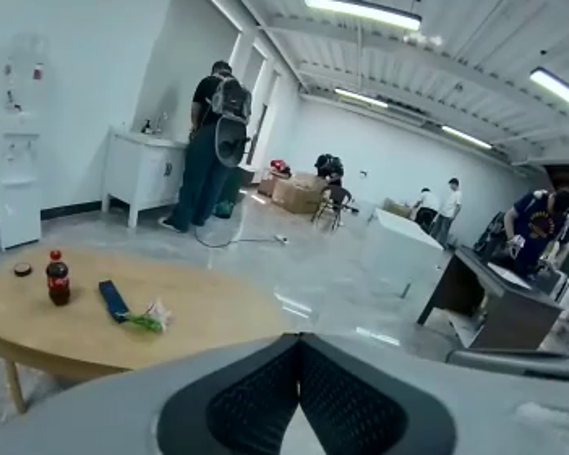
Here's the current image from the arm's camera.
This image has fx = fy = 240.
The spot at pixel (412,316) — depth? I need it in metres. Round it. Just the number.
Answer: 2.0
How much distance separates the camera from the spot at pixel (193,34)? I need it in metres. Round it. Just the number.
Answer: 2.3
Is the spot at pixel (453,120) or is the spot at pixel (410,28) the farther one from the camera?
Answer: spot at pixel (453,120)
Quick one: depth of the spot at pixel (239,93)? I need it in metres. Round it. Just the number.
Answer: 2.1
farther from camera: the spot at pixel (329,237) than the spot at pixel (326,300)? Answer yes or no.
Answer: Yes
